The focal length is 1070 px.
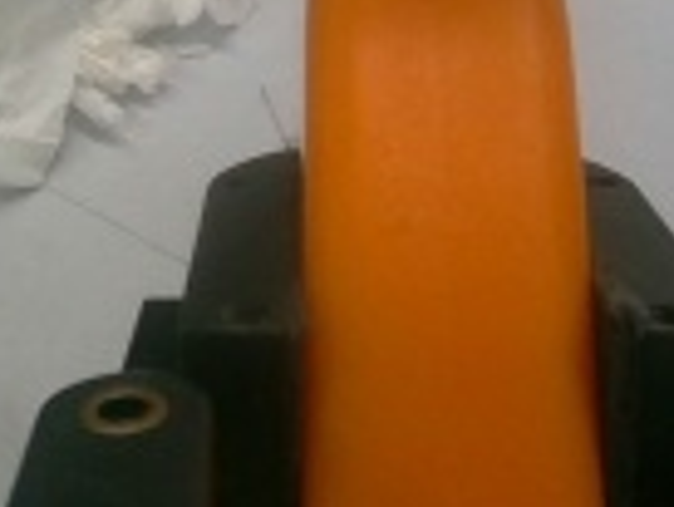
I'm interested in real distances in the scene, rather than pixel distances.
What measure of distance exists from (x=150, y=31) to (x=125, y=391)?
0.229 m

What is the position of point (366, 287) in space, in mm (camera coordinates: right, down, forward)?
(2, 3, 83)

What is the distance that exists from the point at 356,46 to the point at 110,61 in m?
0.195

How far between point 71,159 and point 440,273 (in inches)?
7.88

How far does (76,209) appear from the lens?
0.257 meters

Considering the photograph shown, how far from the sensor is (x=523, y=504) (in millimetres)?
78

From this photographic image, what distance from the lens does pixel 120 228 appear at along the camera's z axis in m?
0.251

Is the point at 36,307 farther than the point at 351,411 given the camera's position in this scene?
Yes

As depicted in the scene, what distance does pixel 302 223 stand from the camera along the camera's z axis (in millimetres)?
94

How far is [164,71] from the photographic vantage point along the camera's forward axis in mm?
281

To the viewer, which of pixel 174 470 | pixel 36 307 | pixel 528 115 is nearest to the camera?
pixel 174 470

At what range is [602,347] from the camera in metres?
0.081

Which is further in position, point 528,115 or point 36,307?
point 36,307

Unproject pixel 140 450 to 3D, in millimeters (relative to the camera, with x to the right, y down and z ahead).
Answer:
(-12, 12, 68)

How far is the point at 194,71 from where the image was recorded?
0.281 metres

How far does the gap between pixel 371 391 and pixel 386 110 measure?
0.076 ft

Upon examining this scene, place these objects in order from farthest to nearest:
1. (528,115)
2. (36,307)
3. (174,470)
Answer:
(36,307) > (528,115) > (174,470)

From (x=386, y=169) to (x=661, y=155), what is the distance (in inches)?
6.63

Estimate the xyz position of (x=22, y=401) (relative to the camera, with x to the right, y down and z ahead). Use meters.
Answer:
(-0.066, 0.031, 0.224)

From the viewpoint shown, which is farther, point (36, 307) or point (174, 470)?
point (36, 307)

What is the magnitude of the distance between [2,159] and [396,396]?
0.199 meters

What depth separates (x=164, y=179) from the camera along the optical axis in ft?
0.849

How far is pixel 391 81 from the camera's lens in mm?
89
